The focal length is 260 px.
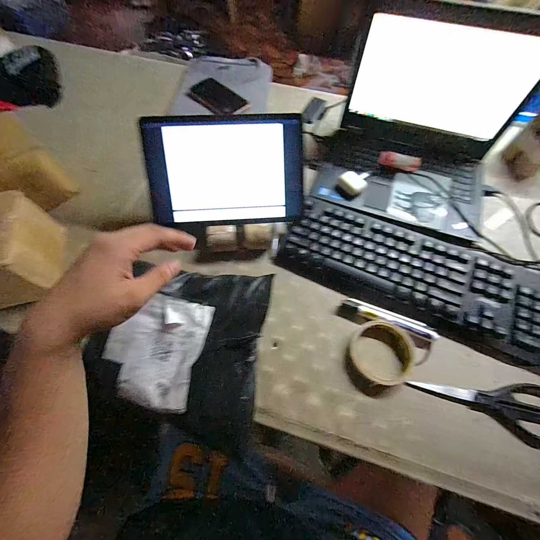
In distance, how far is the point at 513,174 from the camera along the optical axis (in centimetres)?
54.4

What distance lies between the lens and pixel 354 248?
42.6cm

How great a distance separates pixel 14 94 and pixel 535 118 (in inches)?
45.72

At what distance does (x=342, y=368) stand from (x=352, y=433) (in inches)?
3.14

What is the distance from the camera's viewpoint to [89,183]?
1.730 feet

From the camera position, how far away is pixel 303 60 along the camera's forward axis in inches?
89.28

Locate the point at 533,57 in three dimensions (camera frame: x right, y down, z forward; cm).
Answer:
(43.0, -34.7, 42.2)

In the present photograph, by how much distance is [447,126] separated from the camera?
53.7cm

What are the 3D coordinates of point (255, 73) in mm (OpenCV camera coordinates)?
(-37, -508, 668)

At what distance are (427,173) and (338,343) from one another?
0.401 m

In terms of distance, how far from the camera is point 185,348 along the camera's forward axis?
1.150 feet

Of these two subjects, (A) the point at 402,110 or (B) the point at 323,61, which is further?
(B) the point at 323,61

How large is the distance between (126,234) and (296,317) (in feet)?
0.853

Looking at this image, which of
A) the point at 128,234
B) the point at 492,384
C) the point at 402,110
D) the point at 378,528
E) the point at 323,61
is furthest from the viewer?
the point at 323,61

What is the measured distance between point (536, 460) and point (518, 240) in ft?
1.126

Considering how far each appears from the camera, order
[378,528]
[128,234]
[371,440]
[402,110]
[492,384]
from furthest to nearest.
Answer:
[402,110], [378,528], [492,384], [371,440], [128,234]

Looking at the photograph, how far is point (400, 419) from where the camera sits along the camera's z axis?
0.344m

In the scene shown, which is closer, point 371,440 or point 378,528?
point 371,440

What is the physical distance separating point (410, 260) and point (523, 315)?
0.558 feet

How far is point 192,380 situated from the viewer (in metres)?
0.332

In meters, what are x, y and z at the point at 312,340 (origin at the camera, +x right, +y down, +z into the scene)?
(0.063, 0.105, 0.385)

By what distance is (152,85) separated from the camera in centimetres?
68.6

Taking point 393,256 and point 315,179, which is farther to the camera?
point 315,179
